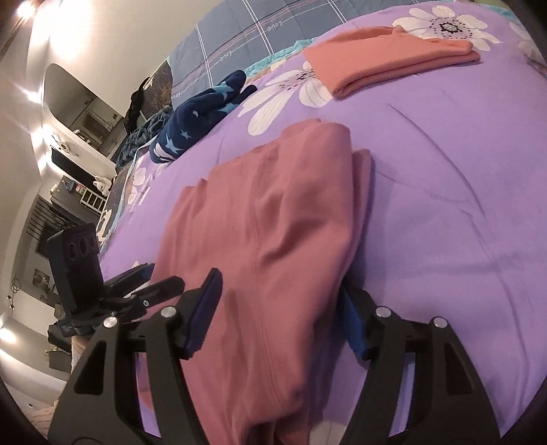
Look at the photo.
the surface at 440,114 distance from the surface at 363,244 (centimeters) = 10.7
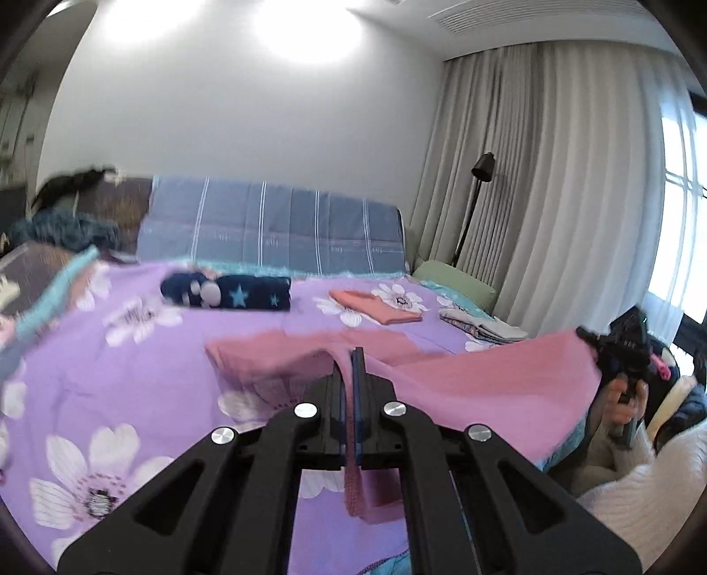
the surface at 361,271 distance from the surface at 480,200 (centimeters) = 86.5
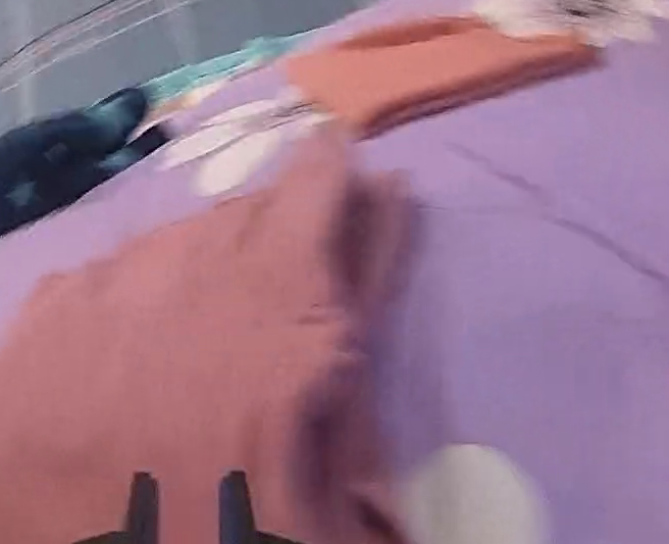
the surface at 394,80 distance from the surface at 389,515 (centimeters) = 32.9
